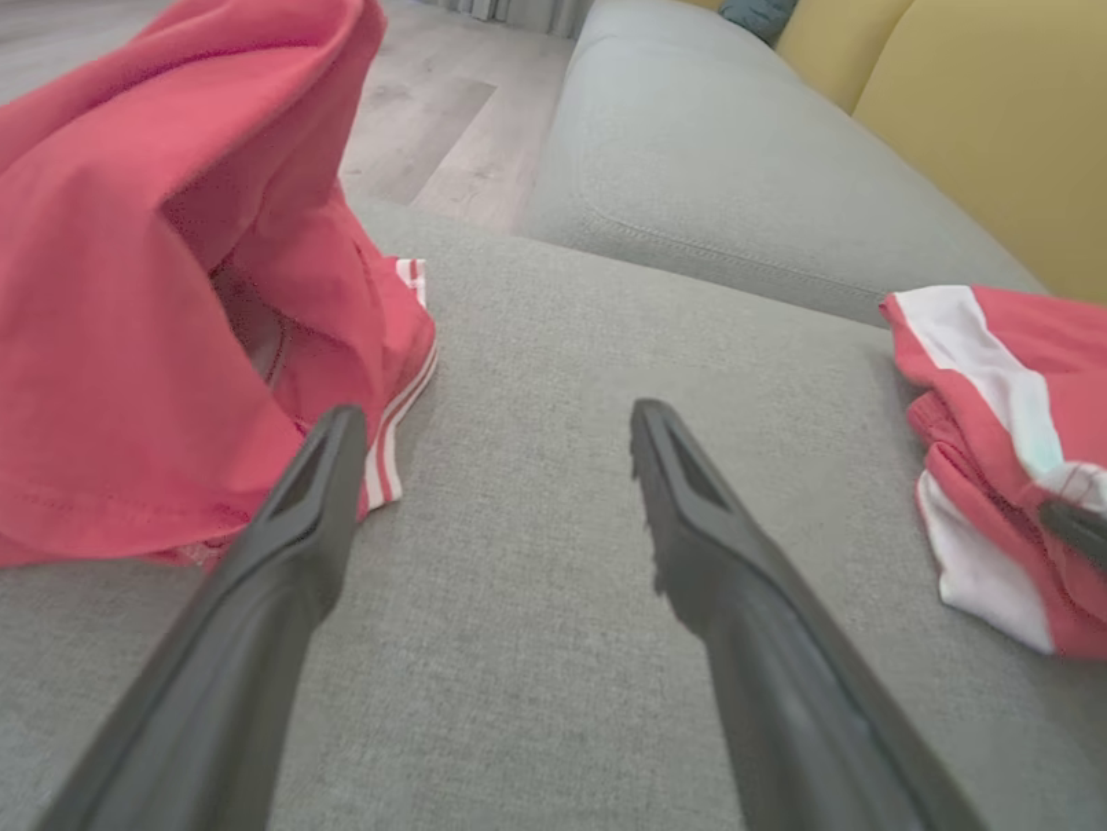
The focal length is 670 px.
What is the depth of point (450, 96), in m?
2.090
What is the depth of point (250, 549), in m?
0.077
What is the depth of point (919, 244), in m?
0.670
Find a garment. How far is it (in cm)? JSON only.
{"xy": [154, 303], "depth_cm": 14.7}
